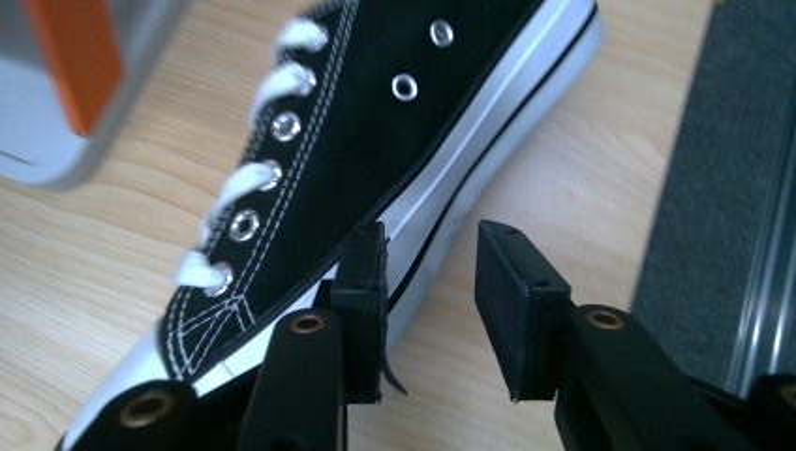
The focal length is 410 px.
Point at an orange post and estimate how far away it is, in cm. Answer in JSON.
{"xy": [74, 27], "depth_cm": 17.5}
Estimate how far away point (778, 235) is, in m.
0.87
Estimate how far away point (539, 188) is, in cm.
20.3
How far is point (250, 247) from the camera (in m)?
0.13
